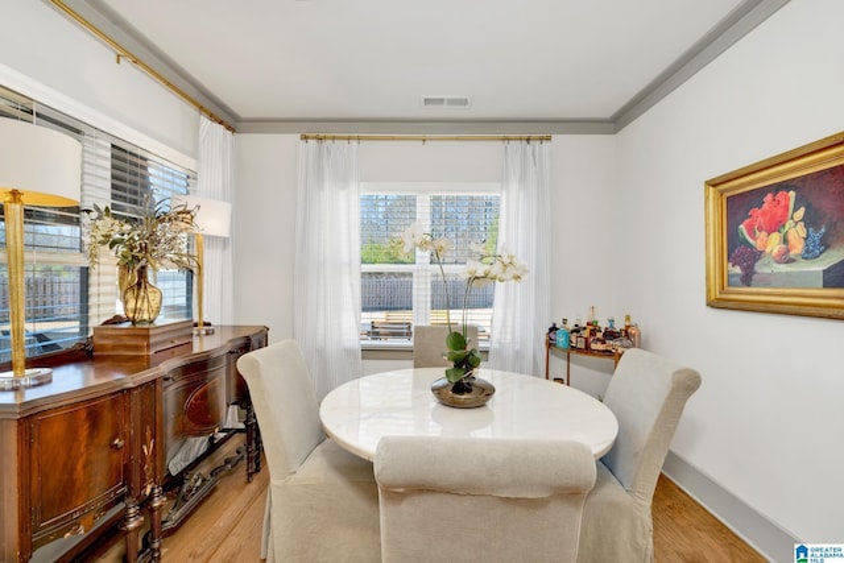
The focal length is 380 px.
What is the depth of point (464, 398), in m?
1.656
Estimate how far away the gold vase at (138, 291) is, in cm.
180.8
